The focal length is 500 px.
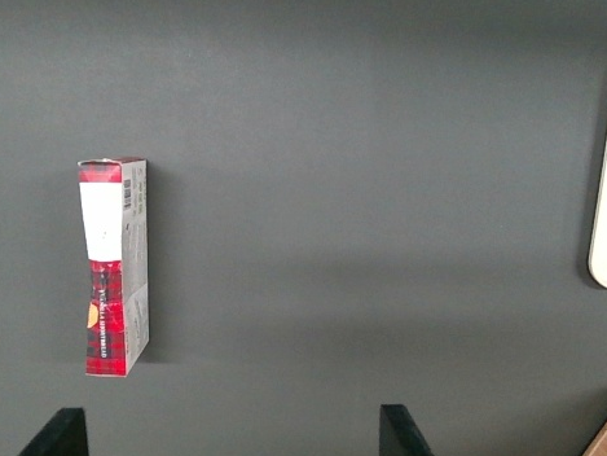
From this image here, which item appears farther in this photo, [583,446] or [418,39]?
[583,446]

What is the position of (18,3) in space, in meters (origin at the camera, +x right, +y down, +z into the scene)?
(-0.282, -0.222, 0.484)

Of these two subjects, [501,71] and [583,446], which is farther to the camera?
[583,446]

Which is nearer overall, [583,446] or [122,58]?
[122,58]

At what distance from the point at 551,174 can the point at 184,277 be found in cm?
41.0

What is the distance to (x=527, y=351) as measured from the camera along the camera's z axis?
58.5cm

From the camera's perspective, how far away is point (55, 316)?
1.742 ft

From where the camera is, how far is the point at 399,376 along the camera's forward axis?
0.575 m

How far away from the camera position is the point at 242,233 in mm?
539

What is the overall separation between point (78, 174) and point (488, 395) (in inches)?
20.30

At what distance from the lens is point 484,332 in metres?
0.577

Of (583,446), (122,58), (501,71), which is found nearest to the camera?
(122,58)

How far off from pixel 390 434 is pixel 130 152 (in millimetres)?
458

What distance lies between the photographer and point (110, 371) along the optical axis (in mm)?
450

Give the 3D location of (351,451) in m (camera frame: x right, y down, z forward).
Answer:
(0.056, 0.263, 0.584)

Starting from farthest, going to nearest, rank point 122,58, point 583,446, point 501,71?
1. point 583,446
2. point 501,71
3. point 122,58

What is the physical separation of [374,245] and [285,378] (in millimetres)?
181

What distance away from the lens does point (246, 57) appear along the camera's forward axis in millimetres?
512

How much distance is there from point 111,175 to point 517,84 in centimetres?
41.4

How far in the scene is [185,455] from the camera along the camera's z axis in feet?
1.857

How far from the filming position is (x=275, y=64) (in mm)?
515

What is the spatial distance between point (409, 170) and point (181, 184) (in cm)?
24.1

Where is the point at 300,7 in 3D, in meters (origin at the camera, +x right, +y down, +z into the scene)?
(-0.004, -0.219, 0.510)
